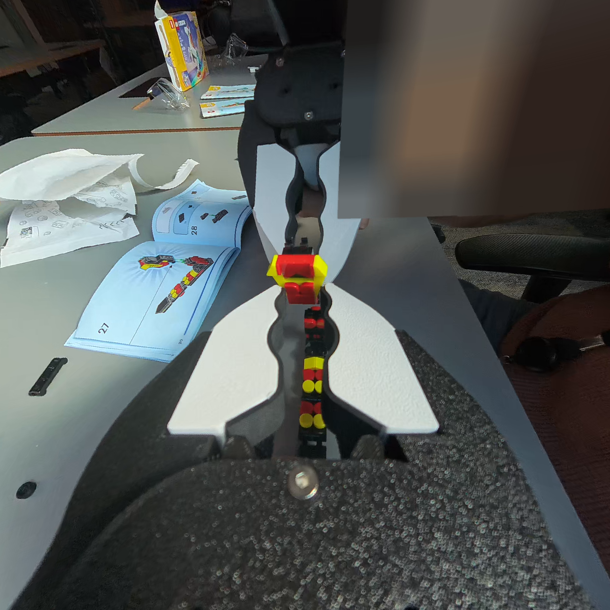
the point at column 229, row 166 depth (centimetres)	41.2
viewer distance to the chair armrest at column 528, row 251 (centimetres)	40.0
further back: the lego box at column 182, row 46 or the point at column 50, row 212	lego box at column 182, row 46
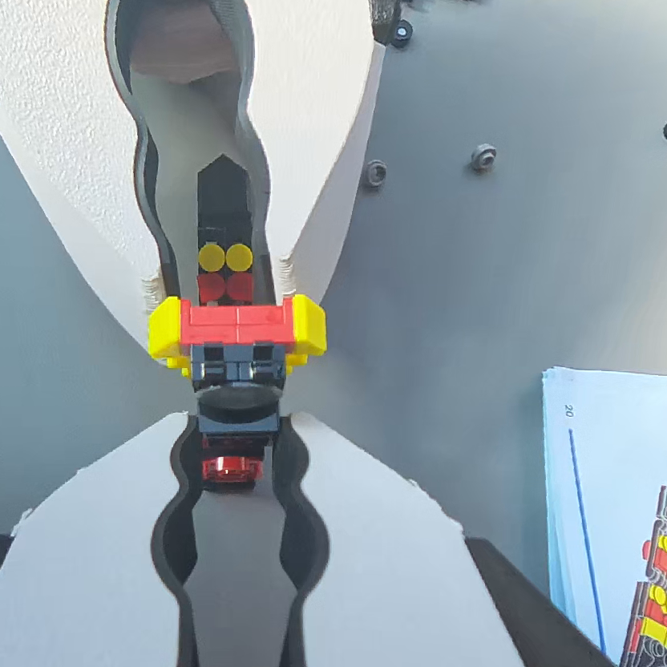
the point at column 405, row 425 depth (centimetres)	20.3
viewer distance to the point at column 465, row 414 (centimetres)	20.8
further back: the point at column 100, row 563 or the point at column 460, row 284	point at column 460, row 284
